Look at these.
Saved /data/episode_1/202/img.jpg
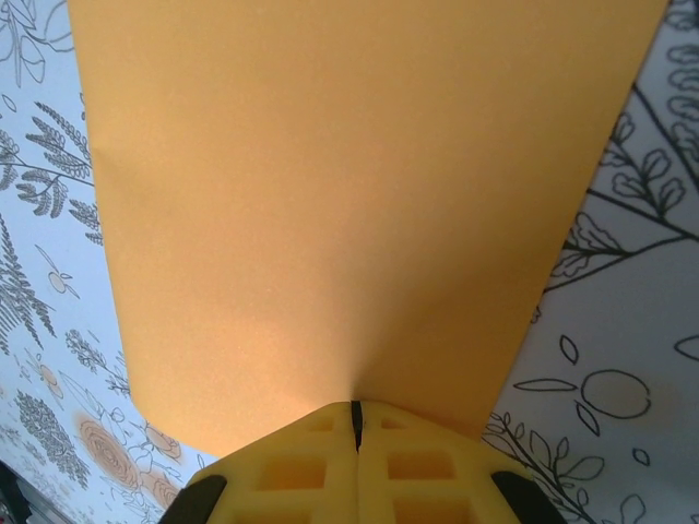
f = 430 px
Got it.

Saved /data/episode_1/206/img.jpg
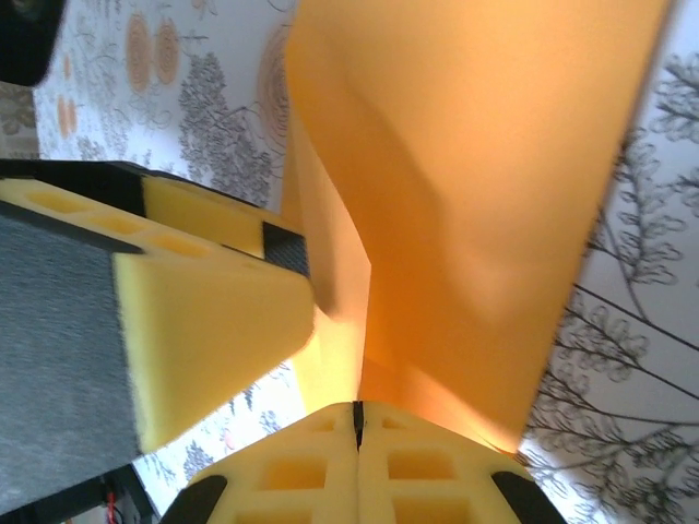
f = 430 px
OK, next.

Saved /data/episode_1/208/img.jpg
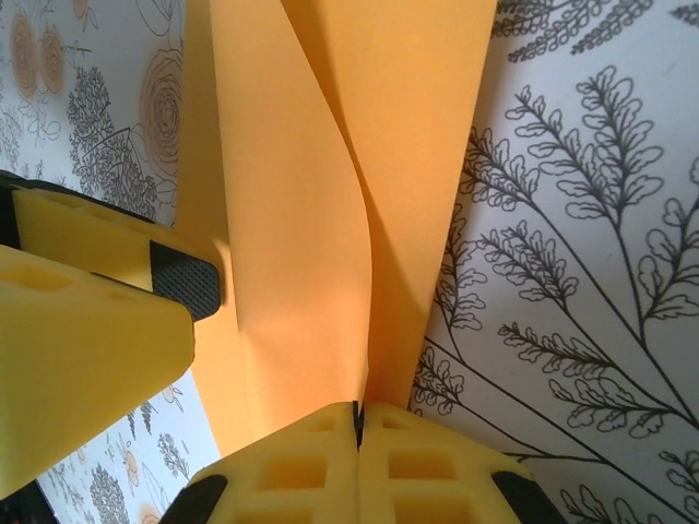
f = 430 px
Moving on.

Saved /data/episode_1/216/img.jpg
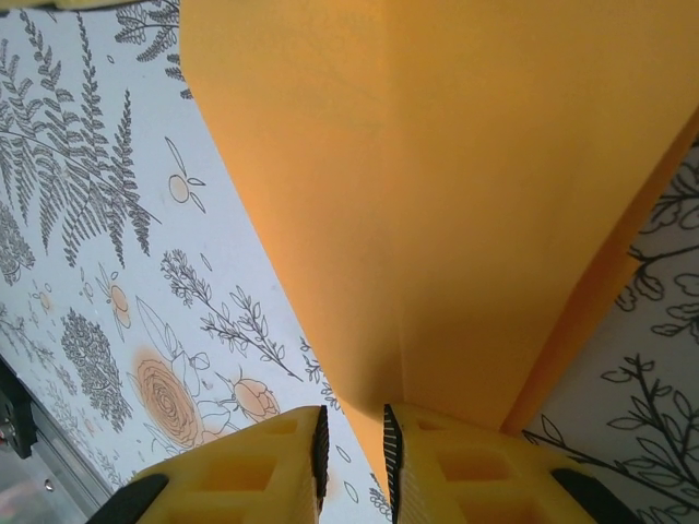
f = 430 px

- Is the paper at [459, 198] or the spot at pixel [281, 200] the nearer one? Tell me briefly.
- The paper at [459, 198] is in front.
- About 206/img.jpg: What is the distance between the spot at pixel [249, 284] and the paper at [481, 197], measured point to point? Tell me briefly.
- I'd say 2.0 in.
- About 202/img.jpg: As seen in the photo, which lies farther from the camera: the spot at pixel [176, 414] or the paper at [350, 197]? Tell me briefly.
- The spot at pixel [176, 414] is further away.
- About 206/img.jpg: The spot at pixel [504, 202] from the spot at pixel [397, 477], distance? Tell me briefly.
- Just about 2.3 in.
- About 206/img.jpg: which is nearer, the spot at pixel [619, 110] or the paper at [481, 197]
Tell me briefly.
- Going with the spot at pixel [619, 110].
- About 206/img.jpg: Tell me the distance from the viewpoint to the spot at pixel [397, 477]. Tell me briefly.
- About 2.8 in from the camera.
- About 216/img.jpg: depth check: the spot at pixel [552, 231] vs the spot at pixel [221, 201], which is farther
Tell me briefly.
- The spot at pixel [221, 201] is farther.
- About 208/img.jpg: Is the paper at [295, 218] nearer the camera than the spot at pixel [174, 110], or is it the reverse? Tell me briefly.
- That's the paper at [295, 218].
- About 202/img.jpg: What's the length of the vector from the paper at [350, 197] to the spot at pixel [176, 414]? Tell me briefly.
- They're about 3.9 in apart.
